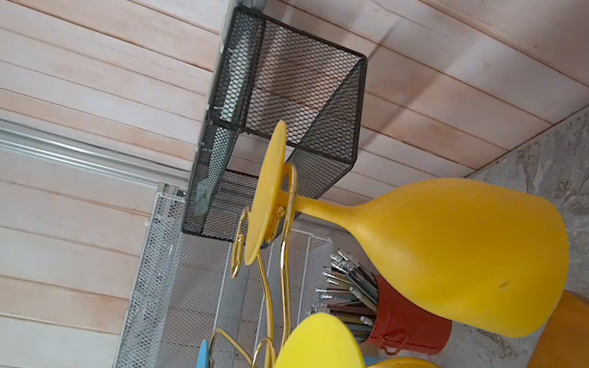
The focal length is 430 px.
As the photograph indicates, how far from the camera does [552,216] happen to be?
0.233m

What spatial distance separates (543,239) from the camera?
0.222 m

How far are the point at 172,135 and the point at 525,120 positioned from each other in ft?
1.686

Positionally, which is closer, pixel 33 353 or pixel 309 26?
pixel 309 26

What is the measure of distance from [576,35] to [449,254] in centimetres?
31.6

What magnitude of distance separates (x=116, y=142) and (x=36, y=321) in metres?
0.299

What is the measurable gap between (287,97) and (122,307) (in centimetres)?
43.4

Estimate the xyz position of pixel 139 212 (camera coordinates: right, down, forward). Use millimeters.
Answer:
(-278, 51, 768)

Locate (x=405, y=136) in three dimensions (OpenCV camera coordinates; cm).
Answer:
(15.7, -6.1, 60.5)

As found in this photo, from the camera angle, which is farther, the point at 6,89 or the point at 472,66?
the point at 6,89

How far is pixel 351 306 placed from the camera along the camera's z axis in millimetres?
574

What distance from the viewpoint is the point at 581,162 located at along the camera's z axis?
44.2cm

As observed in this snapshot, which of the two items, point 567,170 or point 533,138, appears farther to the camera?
point 533,138

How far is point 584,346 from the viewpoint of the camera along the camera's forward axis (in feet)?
1.191

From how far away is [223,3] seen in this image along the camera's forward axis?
18.22 inches

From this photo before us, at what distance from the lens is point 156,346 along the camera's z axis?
25.30 inches

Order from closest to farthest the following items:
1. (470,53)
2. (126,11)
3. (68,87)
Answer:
(470,53), (126,11), (68,87)

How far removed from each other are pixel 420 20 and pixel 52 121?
0.590 m

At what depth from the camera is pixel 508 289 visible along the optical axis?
8.60 inches

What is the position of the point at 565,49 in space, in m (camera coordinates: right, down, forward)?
(0.269, -0.124, 0.426)

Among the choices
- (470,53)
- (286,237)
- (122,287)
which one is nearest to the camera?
(286,237)

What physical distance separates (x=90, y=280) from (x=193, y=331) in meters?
0.187

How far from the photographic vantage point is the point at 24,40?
0.559 meters
